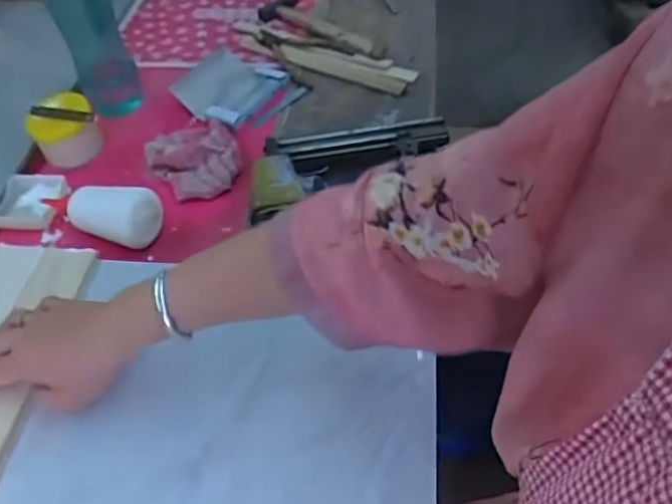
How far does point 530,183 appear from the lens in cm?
27.4

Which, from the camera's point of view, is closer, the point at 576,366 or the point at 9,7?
the point at 576,366

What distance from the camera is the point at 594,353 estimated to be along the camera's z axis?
26.6 centimetres

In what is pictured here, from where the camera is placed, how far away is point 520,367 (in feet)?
1.04

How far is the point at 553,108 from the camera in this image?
278mm

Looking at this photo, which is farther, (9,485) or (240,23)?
(240,23)

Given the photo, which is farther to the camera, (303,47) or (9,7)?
(9,7)

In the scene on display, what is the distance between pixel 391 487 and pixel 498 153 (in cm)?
28.0

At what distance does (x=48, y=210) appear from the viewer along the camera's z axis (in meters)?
0.68

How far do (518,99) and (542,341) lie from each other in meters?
2.17

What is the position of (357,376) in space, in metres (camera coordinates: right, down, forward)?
(0.018, 0.108, 0.511)

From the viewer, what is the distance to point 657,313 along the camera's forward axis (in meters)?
0.24

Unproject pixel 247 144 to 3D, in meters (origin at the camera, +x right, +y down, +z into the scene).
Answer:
(-0.111, -0.135, 0.734)

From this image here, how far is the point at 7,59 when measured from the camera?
2.974 feet

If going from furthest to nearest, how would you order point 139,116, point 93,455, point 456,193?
point 139,116 > point 93,455 > point 456,193

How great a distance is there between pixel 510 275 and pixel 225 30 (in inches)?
30.86

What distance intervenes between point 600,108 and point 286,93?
2.002 ft

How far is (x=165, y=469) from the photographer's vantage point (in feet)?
1.51

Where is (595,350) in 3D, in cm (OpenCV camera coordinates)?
(11.3, 4.3, 26.5)

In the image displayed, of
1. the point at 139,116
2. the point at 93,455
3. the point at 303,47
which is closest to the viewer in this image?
the point at 93,455

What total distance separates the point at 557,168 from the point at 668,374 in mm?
93

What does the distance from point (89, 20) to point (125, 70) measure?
8.7 cm

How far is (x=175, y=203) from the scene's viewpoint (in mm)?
675
